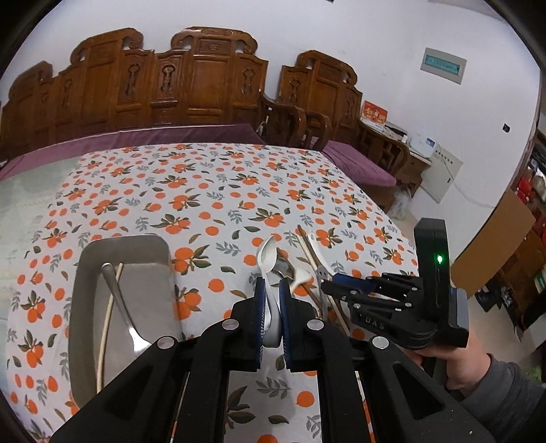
The metal spoon at x=117, y=296 closer than the tablecloth at x=205, y=191?
Answer:
yes
depth check: the spot at x=125, y=233 vs the pale chopstick at x=106, y=324, which is farther
Answer:
the spot at x=125, y=233
Could you check which is nearer to the camera, the spot at x=445, y=302 or the spot at x=354, y=266?
Answer:
the spot at x=445, y=302
